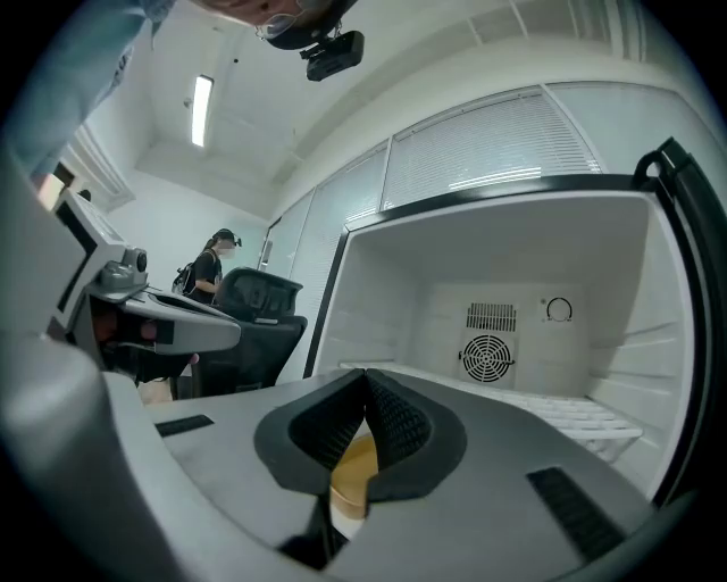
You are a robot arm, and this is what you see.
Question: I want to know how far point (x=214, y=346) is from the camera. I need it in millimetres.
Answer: It's 112 mm away.

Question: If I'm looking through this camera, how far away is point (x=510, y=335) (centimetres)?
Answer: Looks like 23.6 cm.

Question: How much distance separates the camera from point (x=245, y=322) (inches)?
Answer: It's about 22.2 in away.

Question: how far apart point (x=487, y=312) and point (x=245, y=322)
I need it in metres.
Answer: Somewhere around 0.731 m.

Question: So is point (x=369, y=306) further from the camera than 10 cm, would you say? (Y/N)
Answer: Y.

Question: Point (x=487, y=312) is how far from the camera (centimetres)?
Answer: I'd say 27.3 cm.

